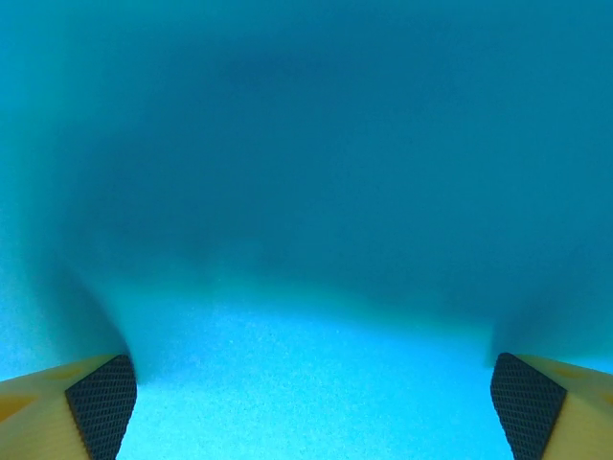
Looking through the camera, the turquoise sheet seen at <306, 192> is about 78 mm away.
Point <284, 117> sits 71 mm from the camera.
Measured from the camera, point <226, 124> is 71 mm away.
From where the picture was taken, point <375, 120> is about 72 mm away.
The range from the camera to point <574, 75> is 69 mm.
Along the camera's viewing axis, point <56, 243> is 80 mm out.
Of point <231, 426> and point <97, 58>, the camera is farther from point <231, 426>.
